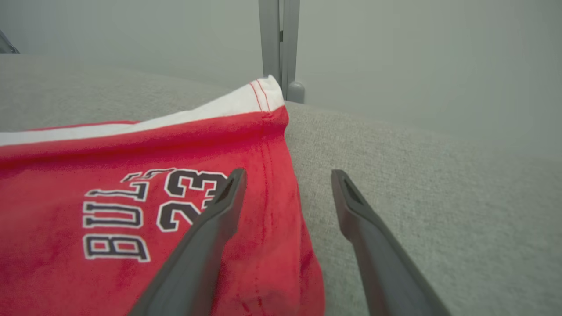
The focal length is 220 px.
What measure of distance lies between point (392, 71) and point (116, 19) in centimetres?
64.3

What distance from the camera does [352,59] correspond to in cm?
41.7

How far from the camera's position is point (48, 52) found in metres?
0.66

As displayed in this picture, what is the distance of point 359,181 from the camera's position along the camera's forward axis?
14.6 cm

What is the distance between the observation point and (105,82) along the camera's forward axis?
0.793ft

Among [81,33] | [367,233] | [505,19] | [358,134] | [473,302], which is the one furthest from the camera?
[81,33]

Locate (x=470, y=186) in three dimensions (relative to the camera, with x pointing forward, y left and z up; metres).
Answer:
(0.148, -0.132, -0.021)

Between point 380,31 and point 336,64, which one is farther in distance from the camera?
point 336,64

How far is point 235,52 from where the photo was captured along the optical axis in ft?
1.57

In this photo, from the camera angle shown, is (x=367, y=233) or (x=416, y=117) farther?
(x=416, y=117)

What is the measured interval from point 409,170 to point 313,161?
2.75 inches

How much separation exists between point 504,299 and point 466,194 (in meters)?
0.06

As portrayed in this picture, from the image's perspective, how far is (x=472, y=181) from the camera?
0.15 meters

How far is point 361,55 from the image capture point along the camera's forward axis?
1.333 ft

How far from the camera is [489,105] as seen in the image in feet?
1.29

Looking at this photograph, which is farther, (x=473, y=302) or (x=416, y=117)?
(x=416, y=117)

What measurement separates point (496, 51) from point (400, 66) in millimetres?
144

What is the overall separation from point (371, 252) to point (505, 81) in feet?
1.62

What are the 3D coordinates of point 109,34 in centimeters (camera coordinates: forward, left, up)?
(54.2, 44.5, 31.9)

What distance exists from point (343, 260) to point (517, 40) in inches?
18.15

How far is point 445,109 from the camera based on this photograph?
0.42 m

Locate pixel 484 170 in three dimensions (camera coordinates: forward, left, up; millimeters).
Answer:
(162, -157, -10)

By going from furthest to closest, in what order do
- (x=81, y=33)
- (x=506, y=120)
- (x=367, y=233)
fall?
1. (x=81, y=33)
2. (x=506, y=120)
3. (x=367, y=233)
